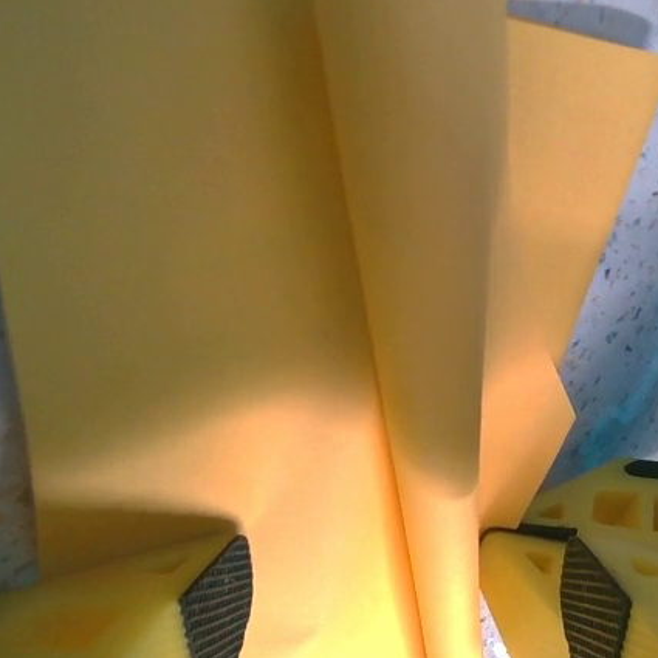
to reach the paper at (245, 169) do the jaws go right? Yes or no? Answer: no
